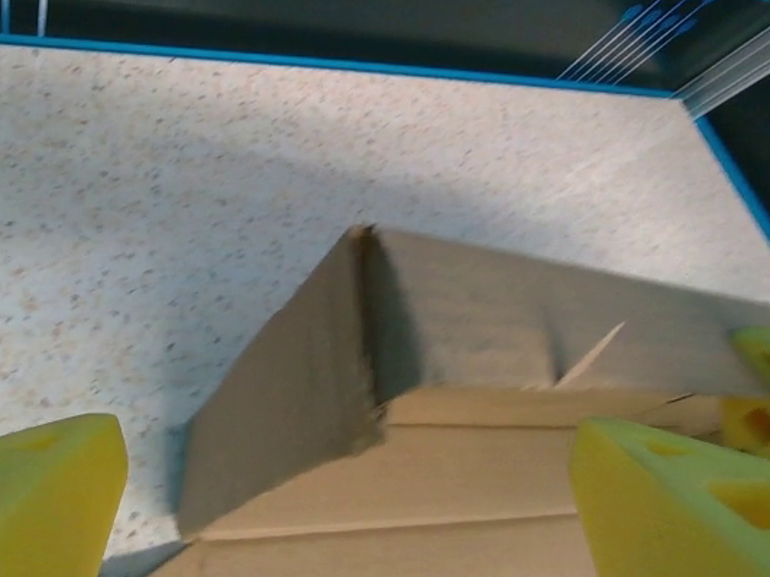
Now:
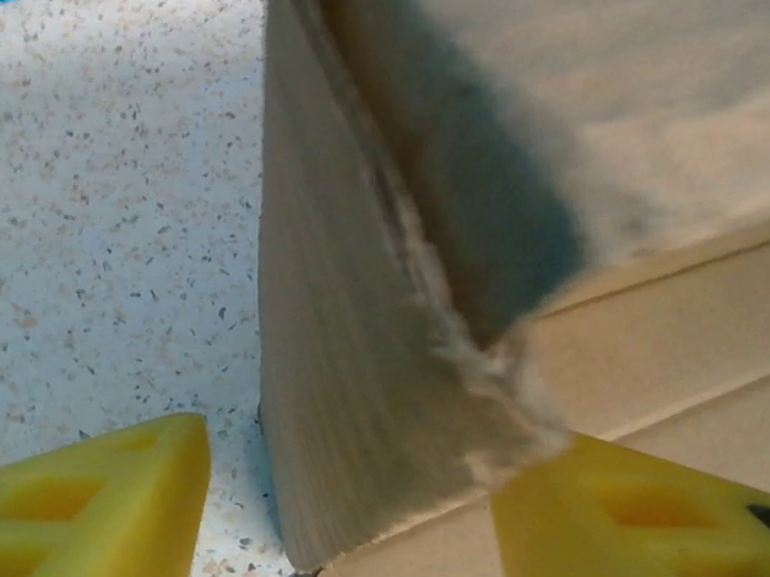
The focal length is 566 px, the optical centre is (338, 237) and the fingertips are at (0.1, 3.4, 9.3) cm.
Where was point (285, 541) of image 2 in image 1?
[178, 518]
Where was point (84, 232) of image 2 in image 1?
[92, 253]
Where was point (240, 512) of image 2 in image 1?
[138, 492]
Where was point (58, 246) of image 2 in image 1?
[70, 257]
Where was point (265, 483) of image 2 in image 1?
[163, 478]
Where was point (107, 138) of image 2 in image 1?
[131, 187]
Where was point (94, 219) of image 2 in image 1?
[102, 245]
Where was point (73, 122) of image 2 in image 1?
[109, 165]
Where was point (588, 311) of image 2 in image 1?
[423, 432]
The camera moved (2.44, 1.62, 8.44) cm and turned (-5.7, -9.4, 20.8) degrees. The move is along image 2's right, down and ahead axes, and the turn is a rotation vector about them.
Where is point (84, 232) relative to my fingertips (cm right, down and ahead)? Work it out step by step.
Match in image 1: (92, 253)
Lens distortion: small
With the camera's turn undone = (92, 253) rotated by (5.7, 9.4, -20.8) degrees = (205, 264)
Shift in x = 205 - 84 = 121 px
Pixels from centre = 205 - 338 = -133 px
Depth = (focal length · move right - pixels from centre · move ahead) / shift = (566 · 2.44 - (-133) · 8.44) / 121 = (1381.04 - (-1122.52)) / 121 = 2503.56 / 121 = 20.7 cm
Right of the camera = (x - centre x) · depth / focal length = (84 - 338) · 20.7 / 566 = -9.3 cm
Down from the camera = (y - centre y) · depth / focal length = (232 - 237) · 20.7 / 566 = -0.2 cm
Offset = (right, down, depth) - fingertips = (-9.3, -0.2, 20.7) - (0.1, 3.4, 9.3) = (-9.4, -3.6, 11.4) cm
Between the fingers? no
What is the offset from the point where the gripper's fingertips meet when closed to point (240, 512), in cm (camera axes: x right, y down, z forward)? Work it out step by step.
Match in image 1: (138, 492)
Lens distortion: small
With the camera's turn undone = (138, 492) rotated by (5.7, 9.4, -20.8) degrees = (327, 455)
Shift in x = 327 - 240 = 87 px
Pixels from centre = 327 - 338 = -11 px
Depth = (focal length · move right - pixels from centre · move ahead) / shift = (566 · 2.44 - (-11) · 8.44) / 87 = (1381.04 - (-92.84)) / 87 = 1473.88 / 87 = 16.9 cm
Right of the camera = (x - centre x) · depth / focal length = (240 - 338) · 16.9 / 566 = -2.9 cm
Down from the camera = (y - centre y) · depth / focal length = (512 - 237) · 16.9 / 566 = 8.2 cm
Offset = (right, down, depth) - fingertips = (-2.9, 8.2, 16.9) - (0.1, 3.4, 9.3) = (-3.0, 4.8, 7.6) cm
Between the fingers? no
